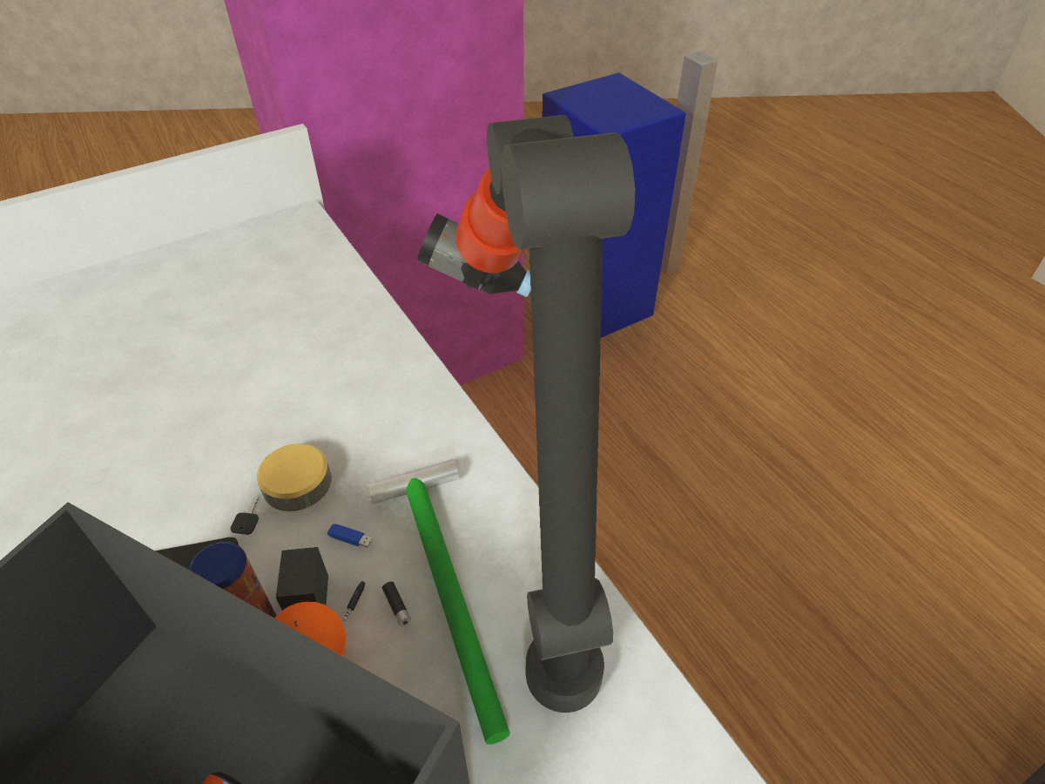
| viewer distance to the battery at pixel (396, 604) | 80.5 centimeters |
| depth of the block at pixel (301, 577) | 77.5 centimeters |
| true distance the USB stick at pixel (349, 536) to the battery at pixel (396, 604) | 11.1 centimeters |
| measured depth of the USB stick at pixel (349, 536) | 87.0 centimeters |
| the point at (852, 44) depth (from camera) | 359.9 centimeters |
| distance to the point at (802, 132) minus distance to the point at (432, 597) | 267.1 centimeters |
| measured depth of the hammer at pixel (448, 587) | 80.6 centimeters |
